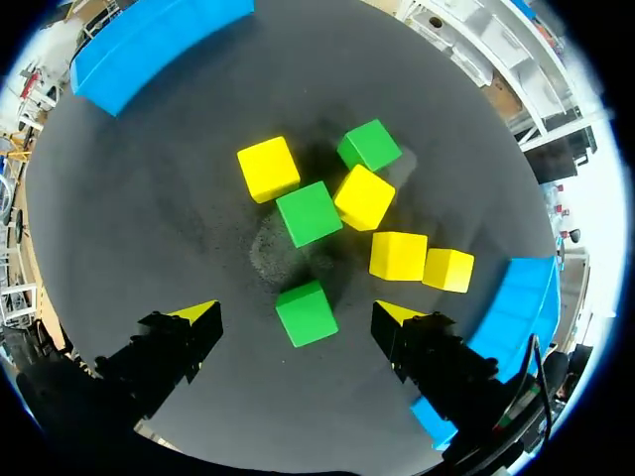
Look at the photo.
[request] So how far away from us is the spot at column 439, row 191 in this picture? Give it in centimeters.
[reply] ~14.8 centimetres.
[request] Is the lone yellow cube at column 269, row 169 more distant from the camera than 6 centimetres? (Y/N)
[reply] Y.
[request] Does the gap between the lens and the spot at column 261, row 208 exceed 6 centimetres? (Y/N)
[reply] Y.
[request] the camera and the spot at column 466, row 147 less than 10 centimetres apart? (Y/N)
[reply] N.
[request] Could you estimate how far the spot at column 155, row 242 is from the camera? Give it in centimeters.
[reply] ~13.6 centimetres.
